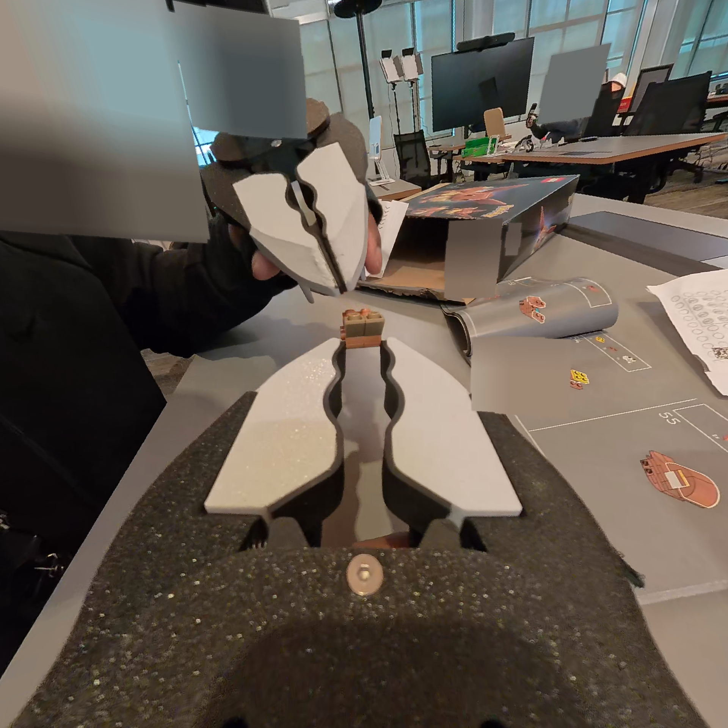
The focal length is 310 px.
The depth of the curled booklet at (551, 311) is 262 mm.
Of the small brick assembly at (364, 329) and the surface at (394, 192), the one nearer the lens is the small brick assembly at (364, 329).
The distance from the camera to the surface at (257, 364) comes out to 337 mm.
From the viewpoint of this photo, the grey table at (244, 378) is 320 mm away.
distance from the small brick assembly at (364, 329) to the grey table at (244, 378) is roughly 235 mm
Out of the surface at (525, 184) and the surface at (223, 179), the one further from the camera is the surface at (525, 184).
The z-distance from the camera to the surface at (584, 231) is 494 mm.
The distance separating the curled booklet at (551, 311) and the surface at (257, 364) is roughly 292 mm.
